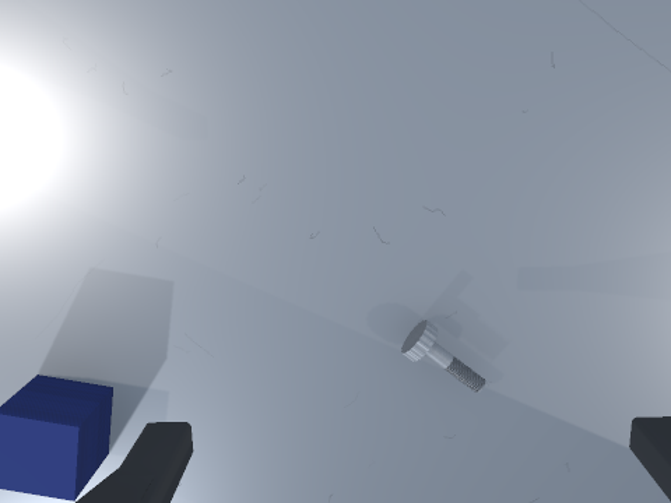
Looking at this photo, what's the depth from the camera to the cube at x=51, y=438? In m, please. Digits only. 0.215
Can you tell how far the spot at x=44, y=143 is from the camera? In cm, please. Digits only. 21.9
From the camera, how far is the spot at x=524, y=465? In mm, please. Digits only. 239
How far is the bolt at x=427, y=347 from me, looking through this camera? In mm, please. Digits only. 214
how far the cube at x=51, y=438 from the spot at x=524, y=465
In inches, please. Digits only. 6.6
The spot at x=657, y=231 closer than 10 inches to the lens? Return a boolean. True
